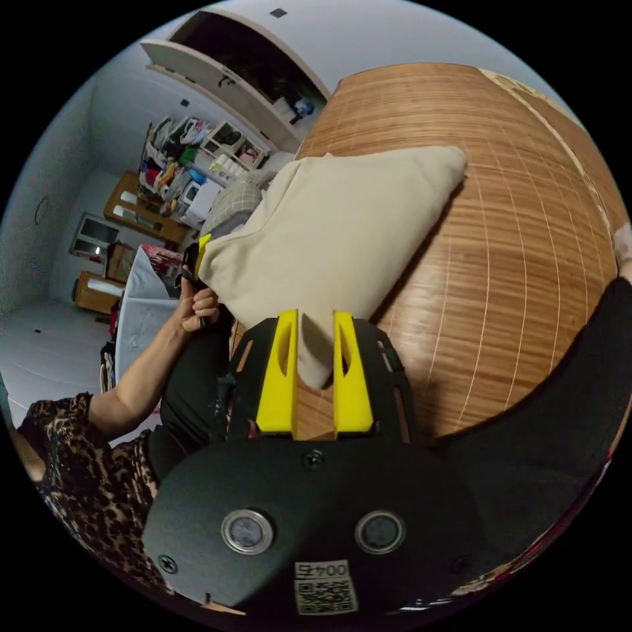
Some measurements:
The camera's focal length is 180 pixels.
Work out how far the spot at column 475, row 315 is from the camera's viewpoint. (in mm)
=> About 164 mm.
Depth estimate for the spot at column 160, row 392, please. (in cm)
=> About 30.5 cm.
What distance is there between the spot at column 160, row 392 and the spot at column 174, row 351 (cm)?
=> About 10.5 cm.
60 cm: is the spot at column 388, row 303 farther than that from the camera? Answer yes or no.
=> No.
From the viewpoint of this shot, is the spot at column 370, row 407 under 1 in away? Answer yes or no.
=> No.
